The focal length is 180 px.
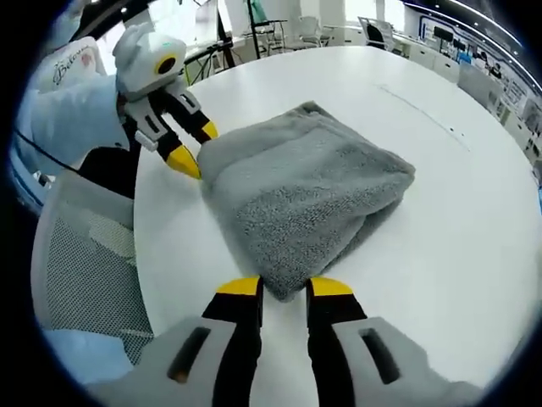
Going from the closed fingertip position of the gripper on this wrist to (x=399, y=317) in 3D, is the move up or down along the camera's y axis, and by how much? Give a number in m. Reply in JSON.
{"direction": "down", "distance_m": 0.050}

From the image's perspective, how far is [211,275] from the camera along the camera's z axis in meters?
0.156

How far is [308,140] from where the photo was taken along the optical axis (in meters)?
0.192

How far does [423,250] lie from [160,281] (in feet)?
0.938

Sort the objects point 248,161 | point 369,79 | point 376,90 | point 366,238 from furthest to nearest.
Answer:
point 369,79
point 376,90
point 248,161
point 366,238

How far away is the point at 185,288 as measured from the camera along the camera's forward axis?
0.495 ft

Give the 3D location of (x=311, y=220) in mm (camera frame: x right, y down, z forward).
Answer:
(23, 15, 126)

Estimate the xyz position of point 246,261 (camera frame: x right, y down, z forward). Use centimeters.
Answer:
(-3.0, 5.9, 16.0)

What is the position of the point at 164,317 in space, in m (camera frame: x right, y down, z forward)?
(-0.125, 0.130, 0.133)

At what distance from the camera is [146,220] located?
0.679 feet

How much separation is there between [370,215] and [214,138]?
0.627ft

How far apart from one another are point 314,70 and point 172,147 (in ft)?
1.421

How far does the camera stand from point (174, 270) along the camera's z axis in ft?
0.536

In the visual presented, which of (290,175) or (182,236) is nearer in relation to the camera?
(290,175)

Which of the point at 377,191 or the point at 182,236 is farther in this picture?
the point at 182,236

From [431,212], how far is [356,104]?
0.228m

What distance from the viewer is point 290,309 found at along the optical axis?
0.430 ft

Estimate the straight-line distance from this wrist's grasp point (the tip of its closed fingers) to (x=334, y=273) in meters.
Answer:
0.041

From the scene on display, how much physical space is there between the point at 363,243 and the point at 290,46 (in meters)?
3.188

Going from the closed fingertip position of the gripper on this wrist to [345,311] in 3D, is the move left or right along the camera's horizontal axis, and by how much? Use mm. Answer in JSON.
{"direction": "right", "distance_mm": 19}

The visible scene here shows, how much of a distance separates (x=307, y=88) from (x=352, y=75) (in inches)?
6.62

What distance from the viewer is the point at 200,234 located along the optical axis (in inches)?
7.20

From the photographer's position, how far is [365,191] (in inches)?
5.19

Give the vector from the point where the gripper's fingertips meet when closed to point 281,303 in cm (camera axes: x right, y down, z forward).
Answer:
(-0.9, 3.5, 0.7)

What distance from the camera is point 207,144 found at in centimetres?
18.6

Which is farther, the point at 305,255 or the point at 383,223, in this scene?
the point at 383,223

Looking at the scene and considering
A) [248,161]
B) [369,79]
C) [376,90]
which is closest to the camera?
[248,161]
